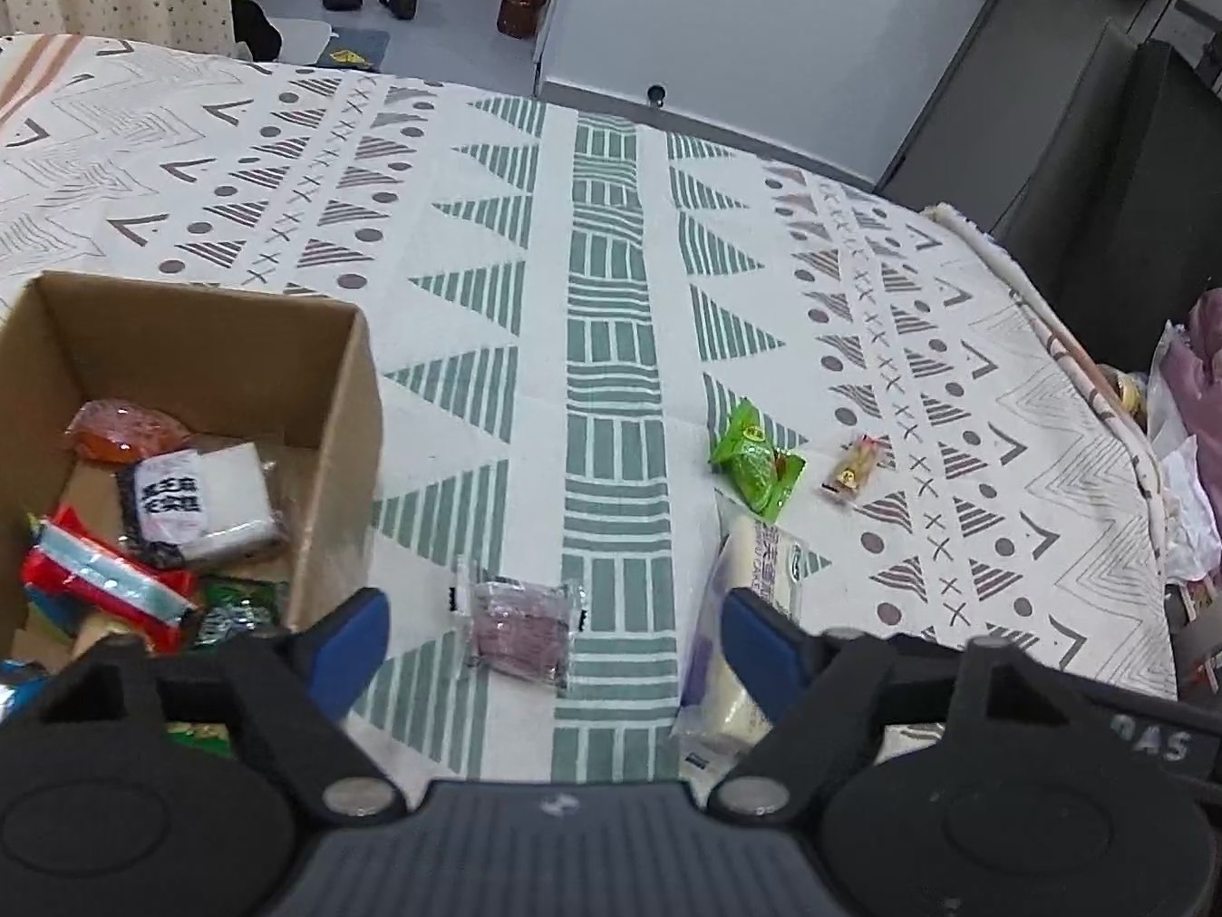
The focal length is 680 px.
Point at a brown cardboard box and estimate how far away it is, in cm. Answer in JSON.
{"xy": [349, 414], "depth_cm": 21.8}
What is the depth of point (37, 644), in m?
0.212
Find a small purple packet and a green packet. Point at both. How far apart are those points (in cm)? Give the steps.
Small purple packet: at (521, 632), depth ≈ 25.7 cm
Green packet: at (757, 463), depth ≈ 34.3 cm
Offset across the image ≈ 13.4 cm
Depth offset = 34.3 − 25.7 = 8.6 cm
Straight-line distance = √(offset across the image² + depth offset²) = √(13.4² + 8.6²) = 15.9 cm
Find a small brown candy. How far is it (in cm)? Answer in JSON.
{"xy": [852, 468], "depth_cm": 37.4}
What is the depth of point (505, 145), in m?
0.517
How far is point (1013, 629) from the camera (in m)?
0.341
